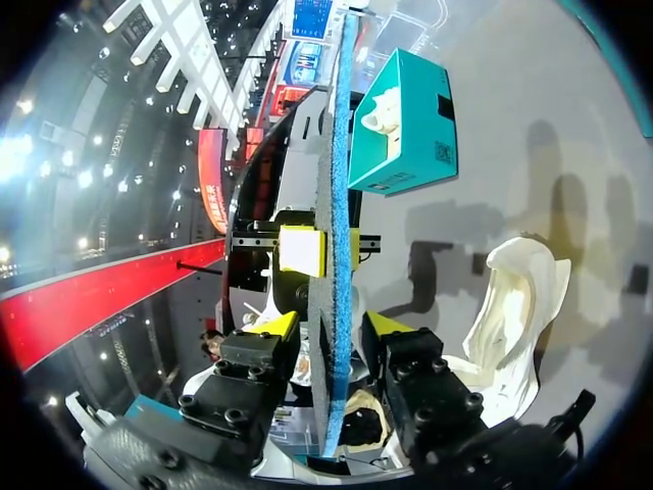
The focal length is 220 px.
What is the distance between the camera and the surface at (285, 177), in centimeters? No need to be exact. That's 255 cm.
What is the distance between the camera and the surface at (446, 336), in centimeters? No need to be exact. That's 35 cm.
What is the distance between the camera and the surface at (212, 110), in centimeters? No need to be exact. That's 565 cm.
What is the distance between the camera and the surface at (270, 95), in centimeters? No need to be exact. That's 601 cm.
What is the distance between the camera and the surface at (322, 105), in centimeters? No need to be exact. That's 255 cm.
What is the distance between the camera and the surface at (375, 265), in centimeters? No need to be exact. That's 76 cm.
